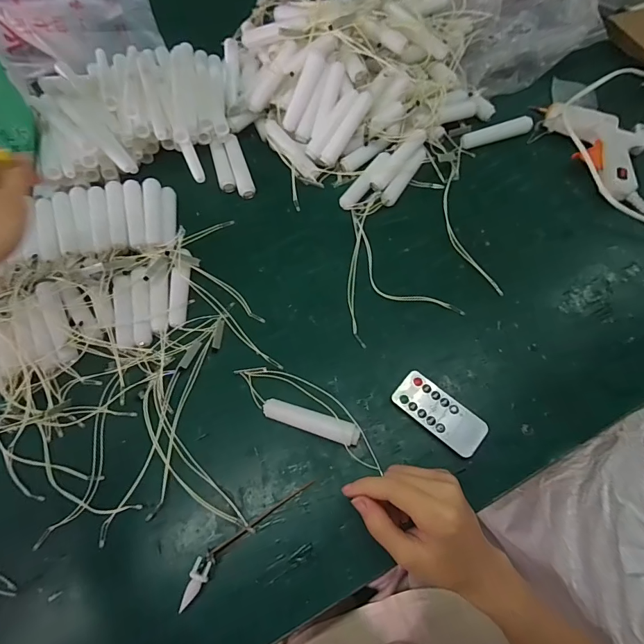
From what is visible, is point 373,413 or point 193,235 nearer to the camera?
point 373,413

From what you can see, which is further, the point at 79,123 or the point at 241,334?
the point at 79,123

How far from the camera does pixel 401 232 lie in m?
0.453

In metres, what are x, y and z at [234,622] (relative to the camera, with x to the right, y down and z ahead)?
(-0.068, 0.236, 0.309)

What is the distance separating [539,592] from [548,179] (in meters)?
0.452

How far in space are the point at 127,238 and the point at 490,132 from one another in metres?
0.456

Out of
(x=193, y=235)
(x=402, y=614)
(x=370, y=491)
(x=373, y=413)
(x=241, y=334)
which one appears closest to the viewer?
(x=370, y=491)

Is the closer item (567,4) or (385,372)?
(385,372)

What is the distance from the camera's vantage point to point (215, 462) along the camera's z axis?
35.8 centimetres

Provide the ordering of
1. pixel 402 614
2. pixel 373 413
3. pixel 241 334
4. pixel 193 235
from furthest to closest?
pixel 402 614, pixel 193 235, pixel 241 334, pixel 373 413

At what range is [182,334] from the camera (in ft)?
1.332

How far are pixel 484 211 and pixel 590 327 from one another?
0.550ft

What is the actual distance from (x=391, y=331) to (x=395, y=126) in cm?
26.2

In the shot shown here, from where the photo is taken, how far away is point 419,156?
0.481 metres

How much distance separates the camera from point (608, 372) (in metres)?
0.376

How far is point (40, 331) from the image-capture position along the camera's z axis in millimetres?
405

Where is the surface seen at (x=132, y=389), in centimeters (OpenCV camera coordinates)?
(-18.5, 6.6, 38.5)

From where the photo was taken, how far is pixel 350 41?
448 mm

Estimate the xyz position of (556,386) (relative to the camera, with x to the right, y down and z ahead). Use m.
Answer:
(0.220, 0.060, 0.371)

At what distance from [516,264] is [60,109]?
0.559 m

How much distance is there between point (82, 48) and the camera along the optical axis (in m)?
0.571

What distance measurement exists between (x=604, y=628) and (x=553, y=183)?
1.481 ft

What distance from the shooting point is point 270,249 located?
45.3cm
